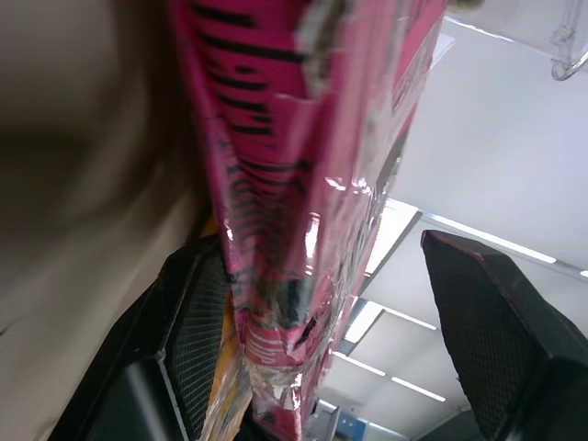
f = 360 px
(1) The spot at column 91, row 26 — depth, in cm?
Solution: That's 6.2cm.
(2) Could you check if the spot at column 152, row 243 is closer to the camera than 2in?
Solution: No
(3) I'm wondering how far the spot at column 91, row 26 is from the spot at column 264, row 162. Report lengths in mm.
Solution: Around 38mm.
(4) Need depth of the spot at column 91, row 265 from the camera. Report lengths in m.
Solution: The depth is 0.085m.
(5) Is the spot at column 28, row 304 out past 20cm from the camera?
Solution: No
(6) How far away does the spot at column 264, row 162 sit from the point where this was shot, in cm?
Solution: Its depth is about 6.2cm.
